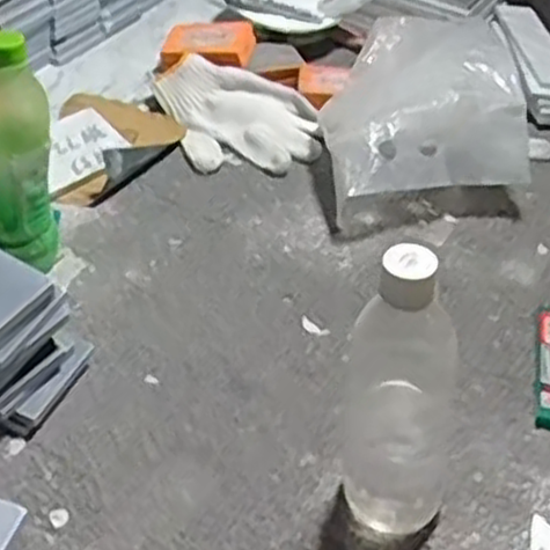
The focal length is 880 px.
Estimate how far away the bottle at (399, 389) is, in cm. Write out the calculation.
Opposite edges: (411, 243), (389, 538)
True span ≈ 18.3 cm
Span in the image = √((411 - 389)² + (538 - 243)²) = 296 px
Depth = focal length · true span / span in the image = 880 · 18.3 / 296 = 54.4 cm
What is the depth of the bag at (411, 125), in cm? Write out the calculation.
Opposite edges: (401, 16), (401, 223)
True span ≈ 21.4 cm
Span in the image = 223 - 16 = 207 px
Depth = focal length · true span / span in the image = 880 · 21.4 / 207 = 91.0 cm
